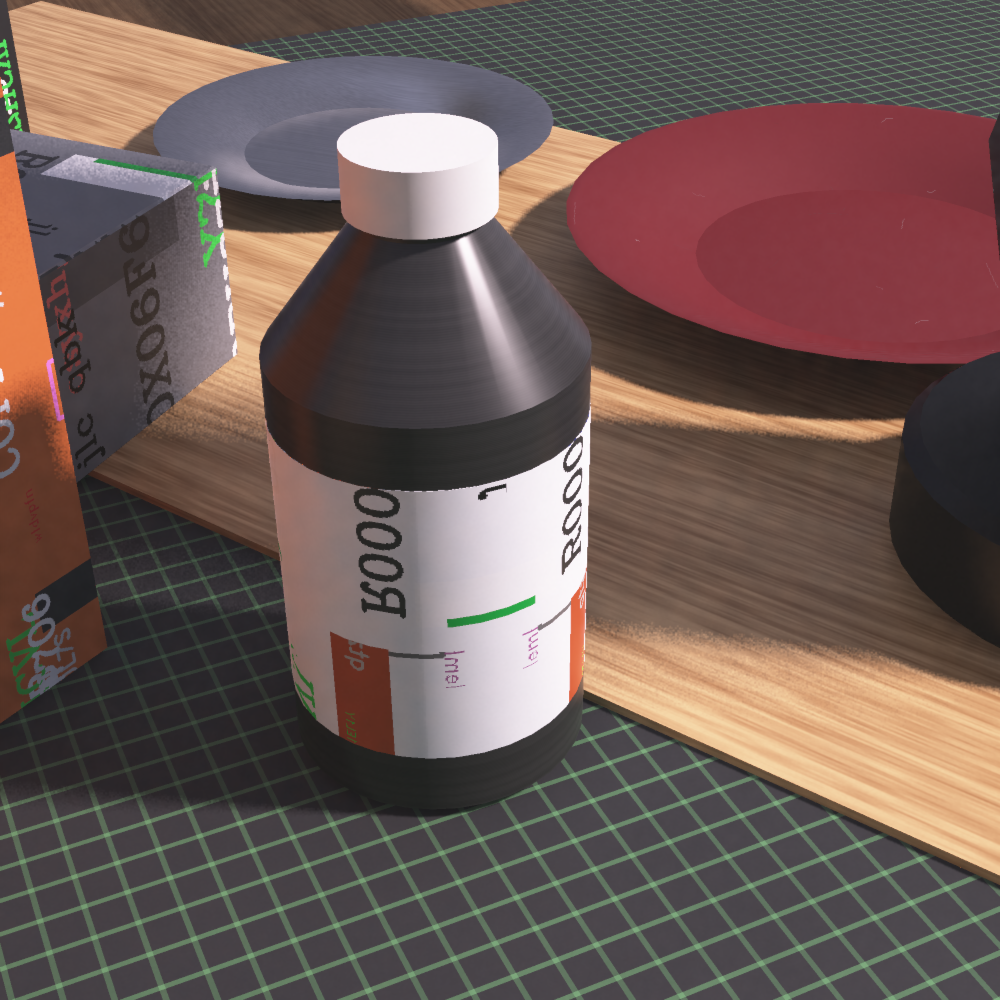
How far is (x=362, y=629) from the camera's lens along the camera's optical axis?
324 millimetres

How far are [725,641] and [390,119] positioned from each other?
15.8 cm

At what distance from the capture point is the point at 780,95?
0.724m

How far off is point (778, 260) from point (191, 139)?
0.244 meters

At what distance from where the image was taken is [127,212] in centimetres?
45.5

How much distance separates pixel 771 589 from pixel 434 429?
14.8 centimetres

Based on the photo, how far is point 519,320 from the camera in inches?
11.92

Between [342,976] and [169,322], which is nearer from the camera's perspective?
[342,976]

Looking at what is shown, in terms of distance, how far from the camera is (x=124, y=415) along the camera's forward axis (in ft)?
1.543

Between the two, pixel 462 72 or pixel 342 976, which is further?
pixel 462 72

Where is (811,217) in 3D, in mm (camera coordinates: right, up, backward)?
(116, 105, -596)

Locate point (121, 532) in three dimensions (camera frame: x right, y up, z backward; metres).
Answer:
(-0.104, -0.009, -0.442)

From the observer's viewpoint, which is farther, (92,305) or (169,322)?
(169,322)

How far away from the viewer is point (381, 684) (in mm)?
331

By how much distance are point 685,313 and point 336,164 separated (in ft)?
0.685

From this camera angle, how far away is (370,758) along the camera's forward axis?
344 mm

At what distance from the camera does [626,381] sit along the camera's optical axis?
50.3 centimetres
